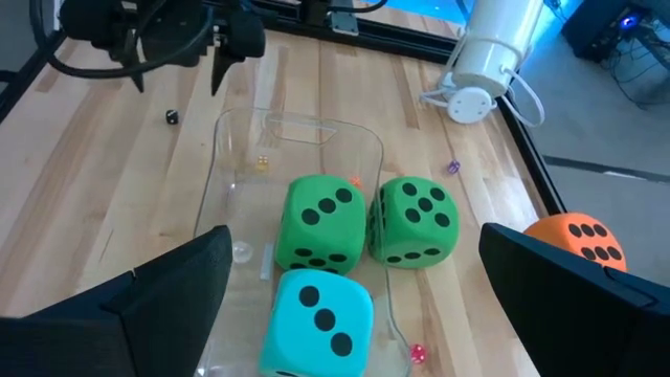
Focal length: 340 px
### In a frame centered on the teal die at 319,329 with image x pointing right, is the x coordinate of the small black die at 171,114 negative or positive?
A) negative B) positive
A

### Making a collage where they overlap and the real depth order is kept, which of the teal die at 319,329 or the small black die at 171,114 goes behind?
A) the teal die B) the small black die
B

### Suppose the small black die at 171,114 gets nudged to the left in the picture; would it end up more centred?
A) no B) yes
A

